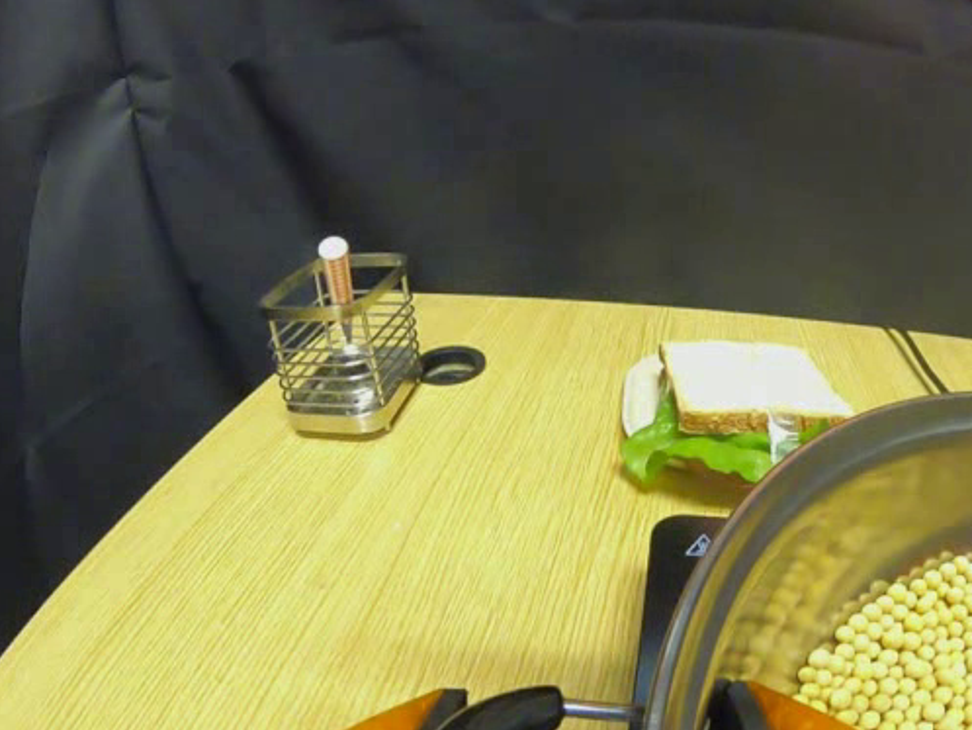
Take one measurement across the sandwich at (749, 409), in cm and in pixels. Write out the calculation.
True span ≈ 13.4 cm
Edges: (625, 414), (849, 406)
Apparent span = √((849 − 625)² + (414 − 406)²) = 224 px
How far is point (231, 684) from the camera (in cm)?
20.6
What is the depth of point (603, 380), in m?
0.432
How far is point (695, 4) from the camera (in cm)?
39.1
